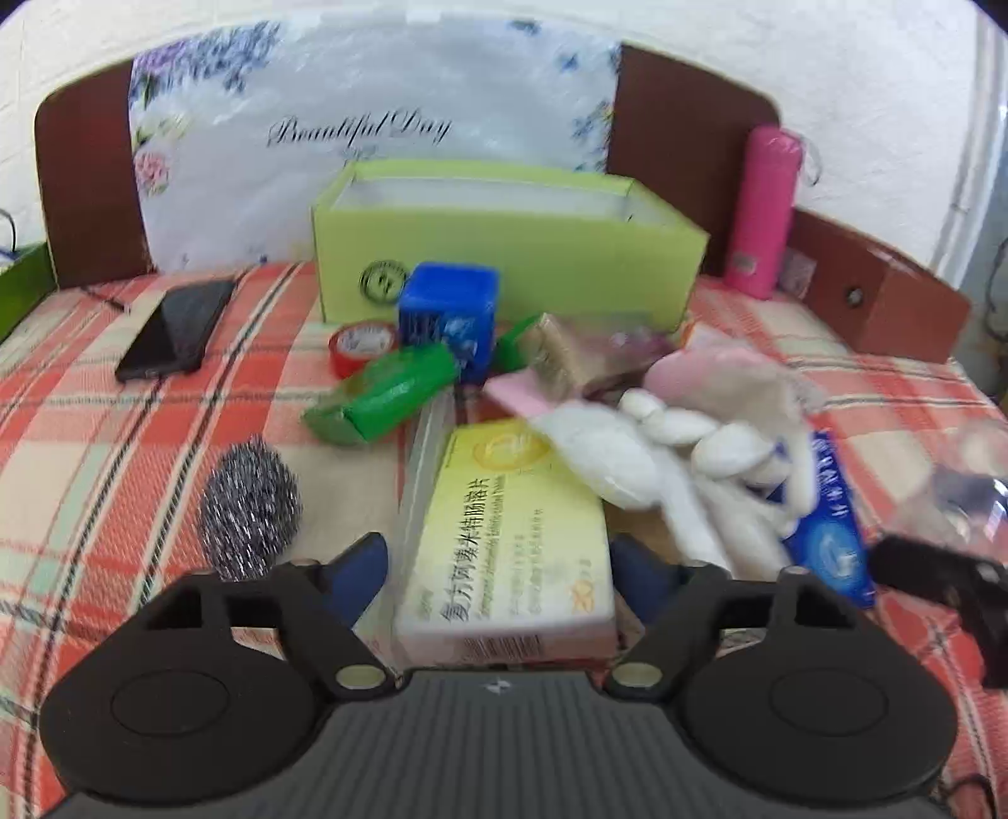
Report the depth value at the red tape roll at (363, 341). Use cm. Digits only. 27.9
Report the depth value at the checked tablecloth at (95, 441). Use cm. Digits only. 21.1
Report the depth value at the phone at (177, 328). Use cm. Digits only. 29.6
Report the depth value at the green packet at (385, 397). Use cm. Digits only. 22.5
Report the depth value at the steel scourer at (249, 504). Use cm. Digits only. 16.2
Report the depth value at the blue cube at (449, 322). Use cm. Digits only. 25.5
Give me the longest visible dimension of the green packet at (385, 397). Use cm. Digits only. 8.4
